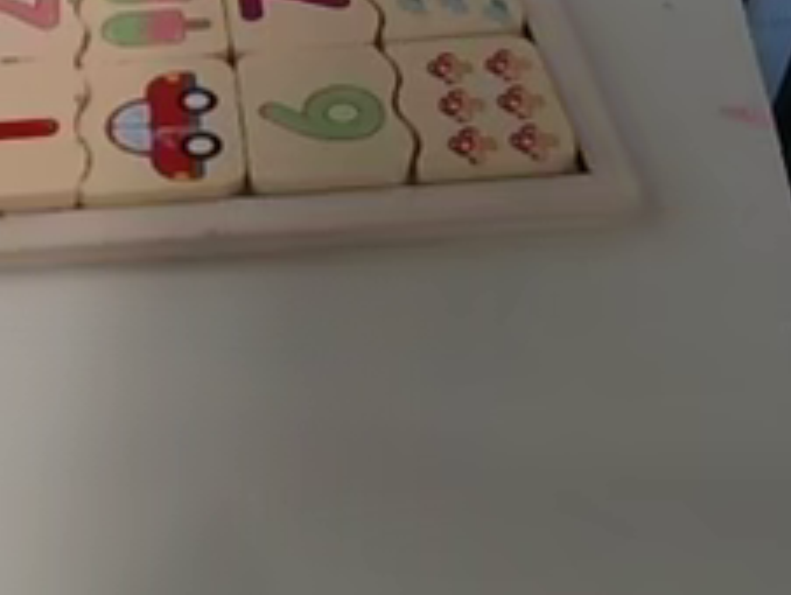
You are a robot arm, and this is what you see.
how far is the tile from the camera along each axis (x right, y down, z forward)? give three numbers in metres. (0.019, -0.015, 0.241)
